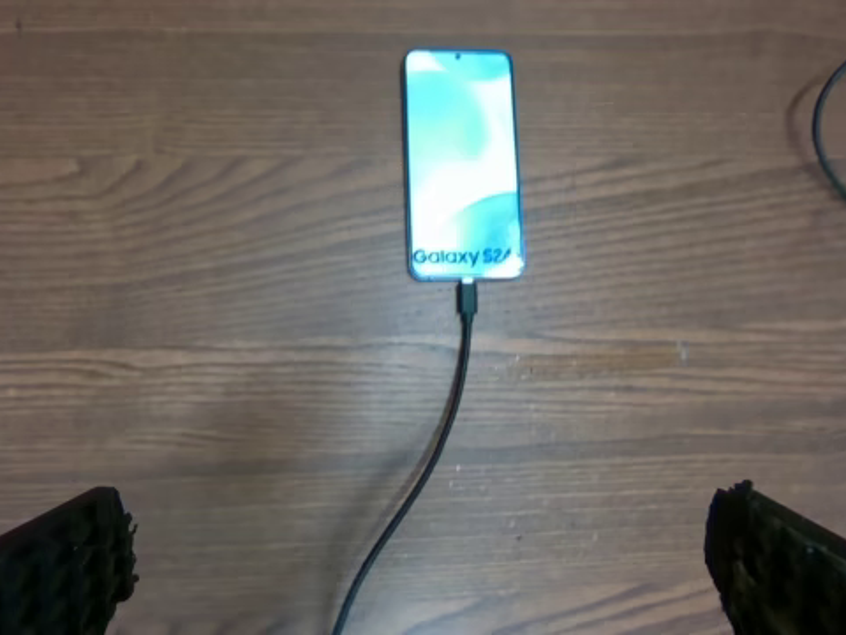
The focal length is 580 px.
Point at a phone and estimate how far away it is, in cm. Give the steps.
Pixel: (460, 112)
Edge pixels: (459, 52), (467, 277)
Size in pixels = sqrt((467 - 459)^2 + (277 - 52)^2) = 225 px
Physical size: about 15.7 cm
Depth = focal length * physical size / size in pixels = 580 * 15.7 / 225 = 40.5 cm
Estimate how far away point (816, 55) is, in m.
0.430
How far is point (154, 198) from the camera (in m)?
0.364
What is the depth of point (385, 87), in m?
0.391
